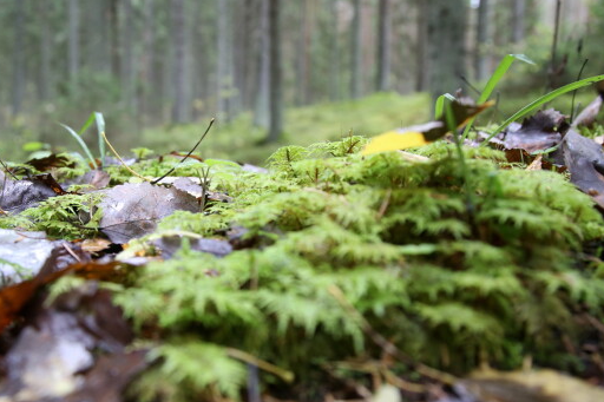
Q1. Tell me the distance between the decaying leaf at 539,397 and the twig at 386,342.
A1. approximately 5.7 cm

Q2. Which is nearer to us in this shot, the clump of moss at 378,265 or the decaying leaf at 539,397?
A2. the decaying leaf

